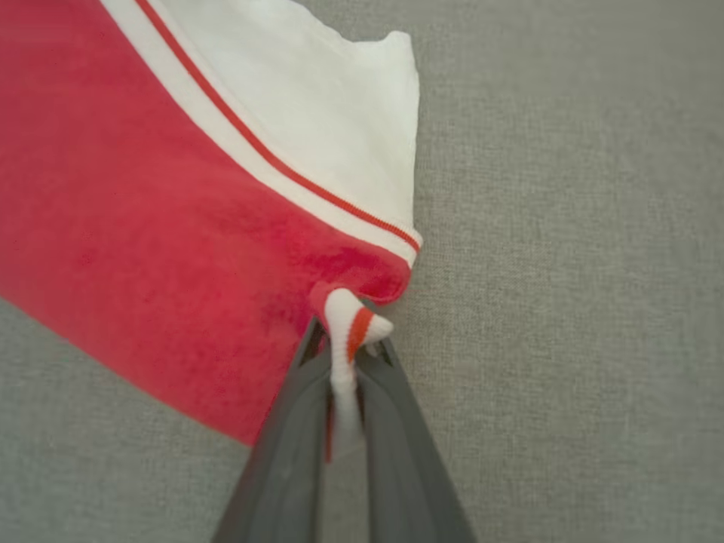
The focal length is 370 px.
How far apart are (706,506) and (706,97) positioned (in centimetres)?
21.1

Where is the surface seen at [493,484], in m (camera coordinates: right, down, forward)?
(0.045, 0.072, 0.125)

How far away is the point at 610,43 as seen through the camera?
213mm

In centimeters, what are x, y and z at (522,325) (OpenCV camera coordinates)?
(6.1, 2.1, 14.2)

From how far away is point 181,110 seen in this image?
0.160 meters

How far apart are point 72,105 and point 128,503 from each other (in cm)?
16.7

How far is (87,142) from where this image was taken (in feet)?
0.512

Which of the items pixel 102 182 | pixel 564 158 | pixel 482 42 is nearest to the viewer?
pixel 102 182

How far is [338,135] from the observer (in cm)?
15.8

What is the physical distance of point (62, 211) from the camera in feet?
0.483

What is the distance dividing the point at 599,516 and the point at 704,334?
0.084m

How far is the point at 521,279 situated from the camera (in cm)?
14.9

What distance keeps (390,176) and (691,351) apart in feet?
0.452

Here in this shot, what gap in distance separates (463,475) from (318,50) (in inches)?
7.48

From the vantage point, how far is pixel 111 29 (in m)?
0.168

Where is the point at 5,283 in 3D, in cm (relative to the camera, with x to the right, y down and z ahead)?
(-14.3, 0.5, 14.2)

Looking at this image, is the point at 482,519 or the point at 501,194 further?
the point at 501,194

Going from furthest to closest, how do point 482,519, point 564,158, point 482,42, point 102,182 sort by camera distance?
1. point 482,42
2. point 564,158
3. point 102,182
4. point 482,519

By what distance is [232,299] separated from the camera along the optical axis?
0.456 ft

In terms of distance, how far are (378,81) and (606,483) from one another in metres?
0.187

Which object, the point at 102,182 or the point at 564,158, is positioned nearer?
the point at 102,182

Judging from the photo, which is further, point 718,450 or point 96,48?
point 96,48

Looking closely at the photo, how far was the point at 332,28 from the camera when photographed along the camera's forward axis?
0.646ft
